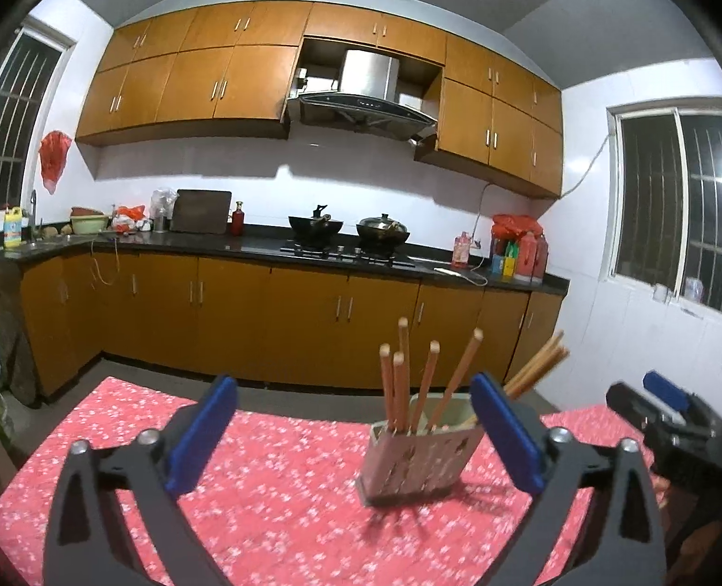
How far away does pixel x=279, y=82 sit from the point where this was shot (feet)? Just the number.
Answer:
4.1
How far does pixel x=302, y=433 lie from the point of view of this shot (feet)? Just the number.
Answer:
1.4
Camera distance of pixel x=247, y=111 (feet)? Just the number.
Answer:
4.2
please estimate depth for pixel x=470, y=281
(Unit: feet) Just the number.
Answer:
4.9
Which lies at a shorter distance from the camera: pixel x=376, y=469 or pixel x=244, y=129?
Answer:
pixel x=376, y=469
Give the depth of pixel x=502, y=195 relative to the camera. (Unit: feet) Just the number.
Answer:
6.7
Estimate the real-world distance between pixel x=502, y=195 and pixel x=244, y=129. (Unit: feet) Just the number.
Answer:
6.5
